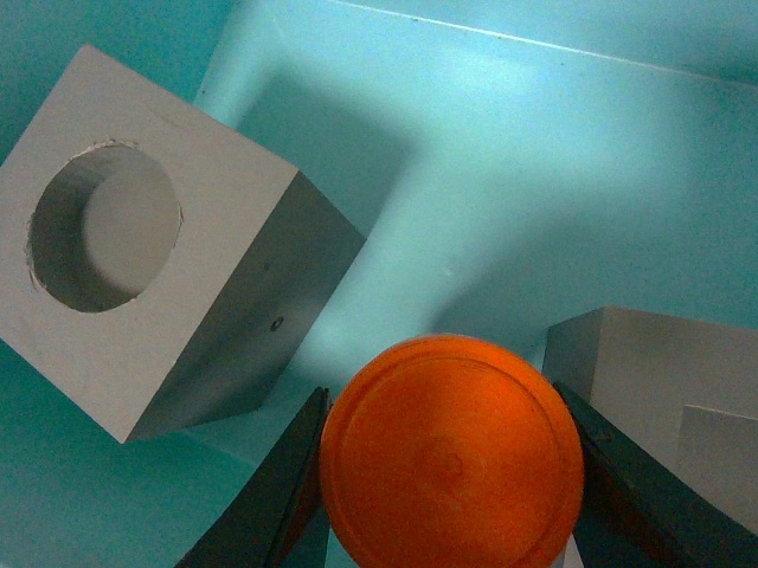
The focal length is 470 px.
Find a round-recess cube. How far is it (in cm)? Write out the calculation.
Pixel: (154, 296)
Opposite edges: (61, 390), (233, 132)
Size in pixels = √((233 - 61)² + (390 - 132)²) = 310 px
Physical size ≈ 9.0 cm
Depth = focal length × physical size / size in pixels = 470 × 9.0 / 310 = 13.6 cm
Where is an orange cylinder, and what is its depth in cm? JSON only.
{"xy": [450, 463], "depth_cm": 8.2}
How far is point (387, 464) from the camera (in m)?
0.082
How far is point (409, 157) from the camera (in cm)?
21.3
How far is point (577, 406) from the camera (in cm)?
8.7
